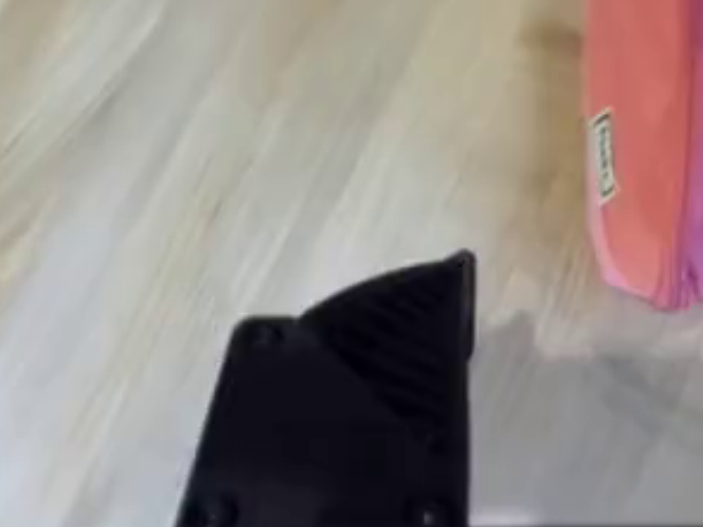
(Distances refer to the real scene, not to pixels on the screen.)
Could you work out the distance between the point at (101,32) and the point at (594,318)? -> 30.0 centimetres
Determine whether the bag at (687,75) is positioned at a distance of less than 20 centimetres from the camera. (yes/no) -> No
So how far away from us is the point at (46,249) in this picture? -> 46.6 centimetres
